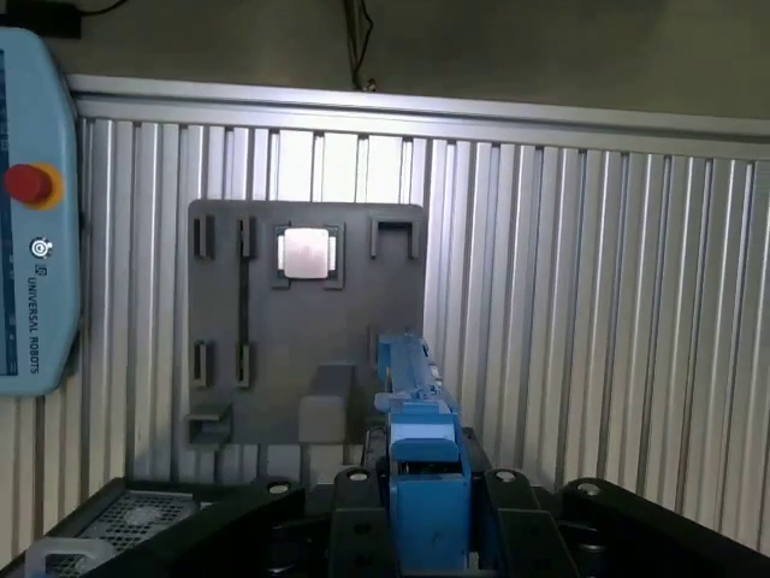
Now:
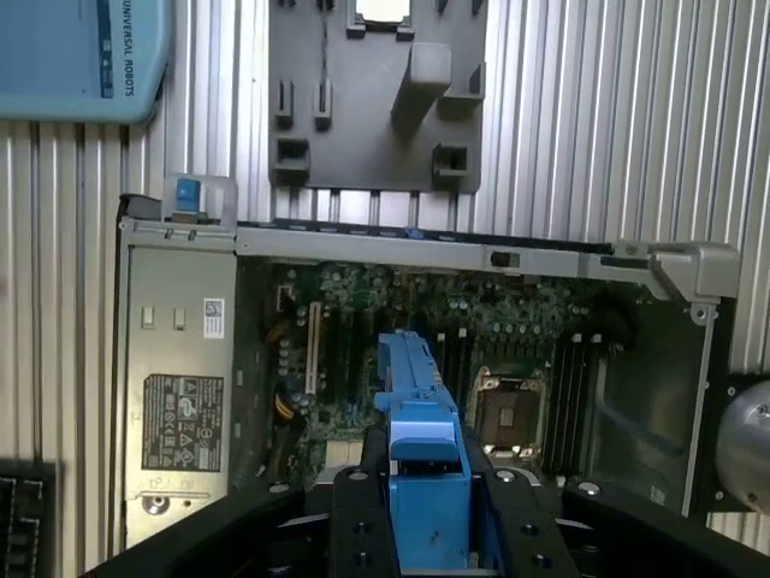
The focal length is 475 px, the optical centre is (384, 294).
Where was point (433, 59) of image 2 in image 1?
[323, 418]
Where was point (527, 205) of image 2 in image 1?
hidden
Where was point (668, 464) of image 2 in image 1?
out of view
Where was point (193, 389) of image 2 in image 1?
out of view
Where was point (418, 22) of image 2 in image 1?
[346, 274]
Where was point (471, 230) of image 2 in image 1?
hidden
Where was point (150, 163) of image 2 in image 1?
[67, 421]
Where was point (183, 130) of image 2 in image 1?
[100, 387]
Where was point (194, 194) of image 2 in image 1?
out of view
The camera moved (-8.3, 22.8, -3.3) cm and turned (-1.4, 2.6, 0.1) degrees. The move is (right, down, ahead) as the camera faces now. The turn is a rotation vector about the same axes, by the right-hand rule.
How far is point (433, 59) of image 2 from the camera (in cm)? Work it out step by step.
In image 1: (323, 418)
Lens distortion: small
Corrected for the turn = (323, 418) rotated by (1.4, -2.6, -0.1) degrees = (302, 407)
Shift in y = 407 - 59 = 348 px
Pixels from centre = 407 - 294 = 113 px
Depth = (focal length * move down - pixels from centre * move ahead) / shift = (475 * 22.8 - 113 * (-3.3)) / 348 = (10830 - (-372.9)) / 348 = 11202.9 / 348 = 32.2 cm
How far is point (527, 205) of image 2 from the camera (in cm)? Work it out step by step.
In image 1: hidden, so can't triangulate
Depth by eye ~ 48.1 cm
